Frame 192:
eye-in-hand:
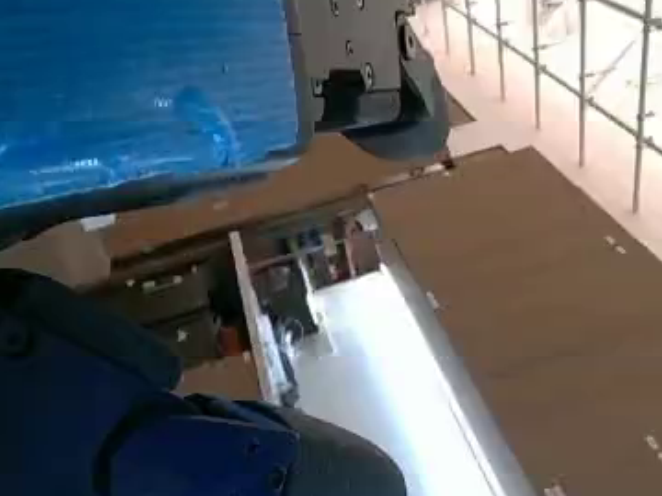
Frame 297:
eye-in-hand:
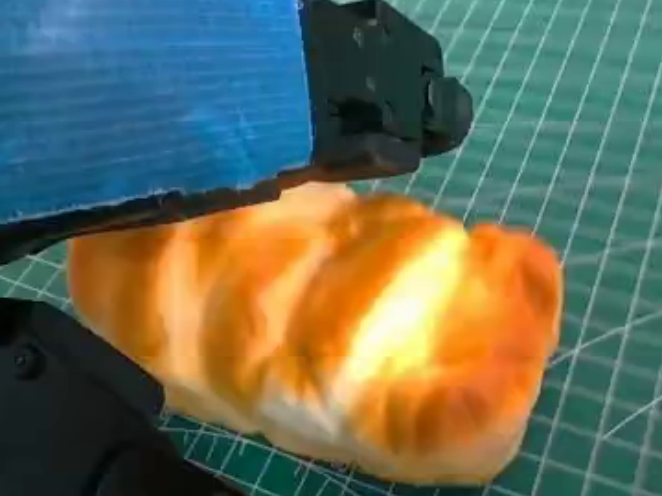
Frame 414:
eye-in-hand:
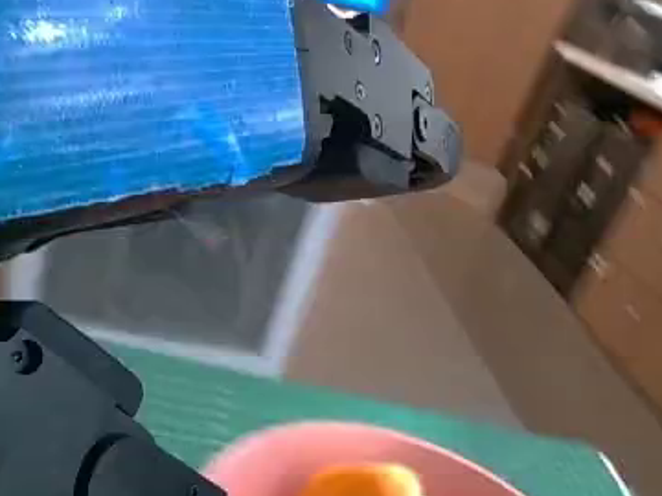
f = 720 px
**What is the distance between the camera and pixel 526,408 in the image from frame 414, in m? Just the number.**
2.04

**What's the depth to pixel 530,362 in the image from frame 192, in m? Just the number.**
2.38

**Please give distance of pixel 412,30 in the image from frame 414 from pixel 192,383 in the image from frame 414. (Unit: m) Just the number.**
3.14

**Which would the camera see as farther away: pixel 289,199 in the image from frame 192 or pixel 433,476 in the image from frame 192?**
pixel 289,199 in the image from frame 192

